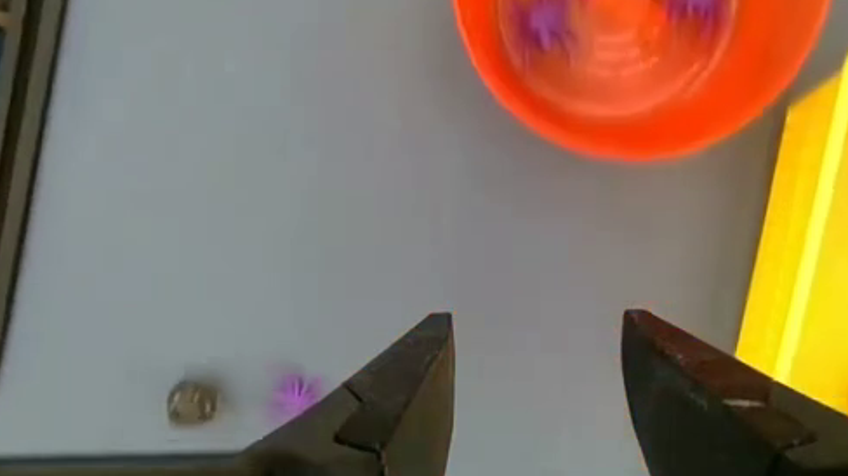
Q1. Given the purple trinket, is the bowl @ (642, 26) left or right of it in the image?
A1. right

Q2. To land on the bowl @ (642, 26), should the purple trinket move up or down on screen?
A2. up

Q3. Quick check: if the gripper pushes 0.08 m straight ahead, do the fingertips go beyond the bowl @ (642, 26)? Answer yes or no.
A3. No.

